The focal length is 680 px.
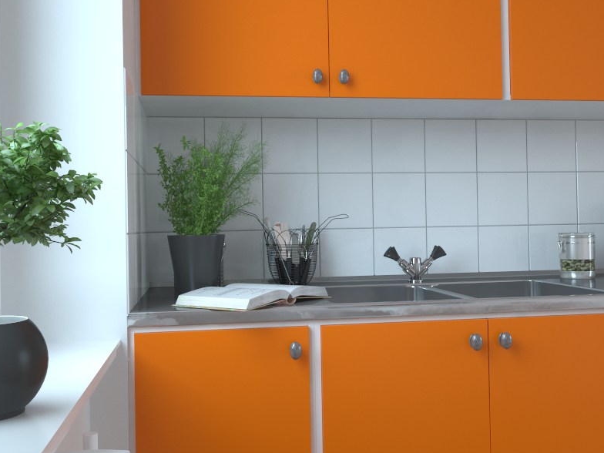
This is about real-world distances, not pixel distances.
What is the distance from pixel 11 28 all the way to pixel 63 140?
0.88 ft

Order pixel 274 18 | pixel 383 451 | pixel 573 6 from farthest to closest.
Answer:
pixel 573 6
pixel 274 18
pixel 383 451

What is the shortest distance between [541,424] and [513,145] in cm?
106

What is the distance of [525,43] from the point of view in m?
2.01

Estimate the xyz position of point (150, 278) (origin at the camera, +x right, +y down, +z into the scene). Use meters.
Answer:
(-0.49, 0.17, 2.19)

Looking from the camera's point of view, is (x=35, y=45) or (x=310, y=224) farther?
(x=310, y=224)

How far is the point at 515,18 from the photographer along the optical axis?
79.0 inches

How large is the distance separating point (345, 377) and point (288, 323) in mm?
185

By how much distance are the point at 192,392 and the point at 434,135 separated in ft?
4.13

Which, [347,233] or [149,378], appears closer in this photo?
[149,378]

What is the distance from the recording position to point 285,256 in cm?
208

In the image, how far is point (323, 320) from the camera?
161 centimetres

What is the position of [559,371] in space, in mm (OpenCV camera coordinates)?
(637, 359, 1687)

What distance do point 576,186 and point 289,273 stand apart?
3.60 ft

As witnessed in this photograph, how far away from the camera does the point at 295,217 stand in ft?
7.44

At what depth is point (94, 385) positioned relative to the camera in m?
1.20

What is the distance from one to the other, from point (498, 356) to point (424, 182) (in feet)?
2.70

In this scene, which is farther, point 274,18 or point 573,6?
point 573,6

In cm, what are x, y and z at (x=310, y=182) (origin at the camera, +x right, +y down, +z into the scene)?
(3, -15, 227)

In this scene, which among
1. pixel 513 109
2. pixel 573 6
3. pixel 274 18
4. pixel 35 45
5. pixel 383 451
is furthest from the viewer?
pixel 513 109

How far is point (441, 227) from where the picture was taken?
7.69 feet

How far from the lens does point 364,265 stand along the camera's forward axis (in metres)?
2.30

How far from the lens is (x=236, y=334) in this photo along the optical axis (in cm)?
157
